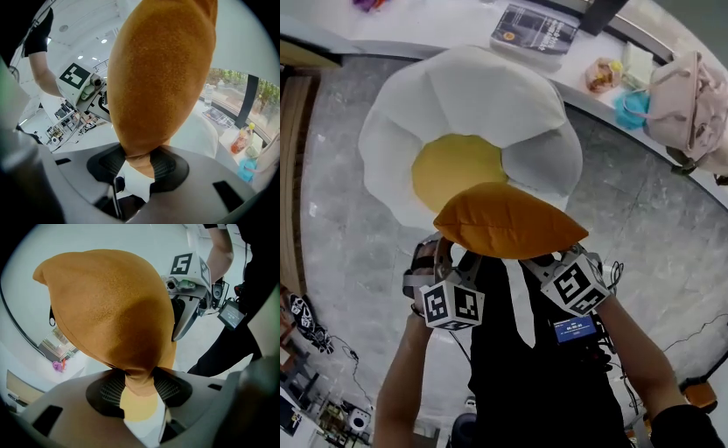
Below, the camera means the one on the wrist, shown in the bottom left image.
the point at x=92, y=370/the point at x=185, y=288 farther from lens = The point at x=92, y=370
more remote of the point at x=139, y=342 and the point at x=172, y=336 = The point at x=172, y=336
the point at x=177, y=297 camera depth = 12.4cm
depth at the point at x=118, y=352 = 8.5cm
